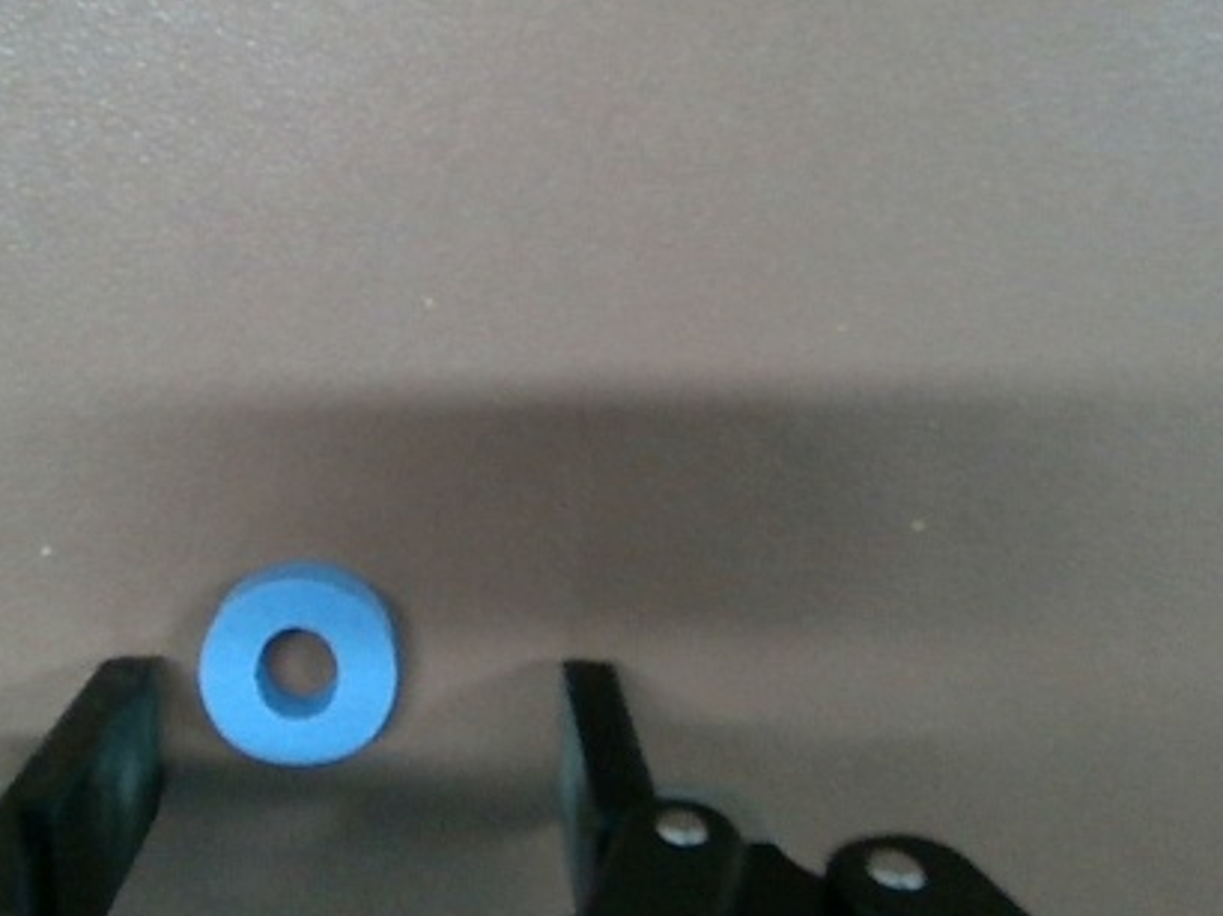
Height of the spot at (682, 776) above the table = 0.0 centimetres.
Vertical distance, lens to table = 15.2 centimetres.
